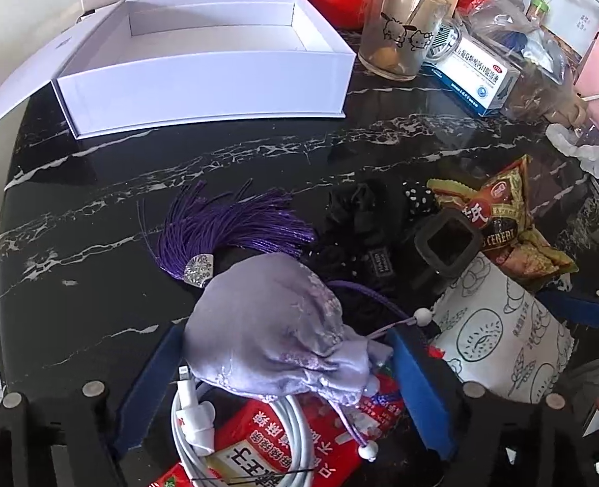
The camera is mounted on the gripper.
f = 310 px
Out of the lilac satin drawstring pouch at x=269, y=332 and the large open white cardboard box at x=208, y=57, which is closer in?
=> The lilac satin drawstring pouch, by the look of it.
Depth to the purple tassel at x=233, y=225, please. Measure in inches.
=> It's roughly 6.9 in from the lens.
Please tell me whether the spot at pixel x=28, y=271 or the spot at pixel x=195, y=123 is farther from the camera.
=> Probably the spot at pixel x=195, y=123.
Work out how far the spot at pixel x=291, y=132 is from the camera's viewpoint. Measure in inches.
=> It's about 9.0 in away.
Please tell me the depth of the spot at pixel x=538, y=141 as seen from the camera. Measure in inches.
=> About 12.4 in from the camera.
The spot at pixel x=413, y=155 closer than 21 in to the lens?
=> Yes.
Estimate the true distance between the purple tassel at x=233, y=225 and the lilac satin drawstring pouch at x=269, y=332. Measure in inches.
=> They're about 3.6 in apart.
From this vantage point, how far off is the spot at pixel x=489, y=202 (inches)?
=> That's 6.1 in.
